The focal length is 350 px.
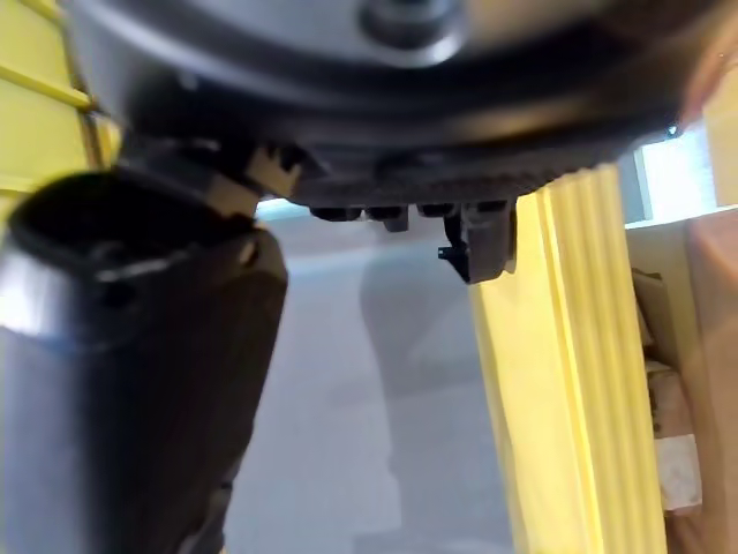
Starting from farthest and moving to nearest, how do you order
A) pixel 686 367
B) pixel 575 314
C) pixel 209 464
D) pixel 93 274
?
pixel 686 367 → pixel 575 314 → pixel 209 464 → pixel 93 274

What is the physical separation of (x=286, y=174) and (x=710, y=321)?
0.514m

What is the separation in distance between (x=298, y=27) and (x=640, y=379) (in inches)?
9.79

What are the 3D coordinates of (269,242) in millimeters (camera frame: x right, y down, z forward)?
(-20, -8, 62)

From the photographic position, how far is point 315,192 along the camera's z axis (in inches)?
2.80

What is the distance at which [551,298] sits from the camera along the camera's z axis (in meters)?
0.208

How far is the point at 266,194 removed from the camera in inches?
2.44

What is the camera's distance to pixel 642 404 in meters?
0.209

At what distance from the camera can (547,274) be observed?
0.208m

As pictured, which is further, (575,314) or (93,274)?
(575,314)

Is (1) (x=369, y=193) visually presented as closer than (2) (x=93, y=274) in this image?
No

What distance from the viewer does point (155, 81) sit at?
4.4 centimetres

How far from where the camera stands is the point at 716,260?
1.250ft

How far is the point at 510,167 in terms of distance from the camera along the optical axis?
0.060m

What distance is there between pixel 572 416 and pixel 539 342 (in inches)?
1.98

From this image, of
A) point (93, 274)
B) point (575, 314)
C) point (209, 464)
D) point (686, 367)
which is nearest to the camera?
point (93, 274)

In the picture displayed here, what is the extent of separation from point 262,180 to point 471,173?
0.120 feet

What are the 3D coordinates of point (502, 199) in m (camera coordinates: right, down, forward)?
(0.028, -0.020, 0.079)

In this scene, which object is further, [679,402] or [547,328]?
[679,402]

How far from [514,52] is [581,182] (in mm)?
175

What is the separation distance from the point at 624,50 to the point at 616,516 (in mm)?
280

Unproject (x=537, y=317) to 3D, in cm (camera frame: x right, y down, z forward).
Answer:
(10.9, 2.2, 23.8)

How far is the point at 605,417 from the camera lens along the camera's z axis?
0.692 feet
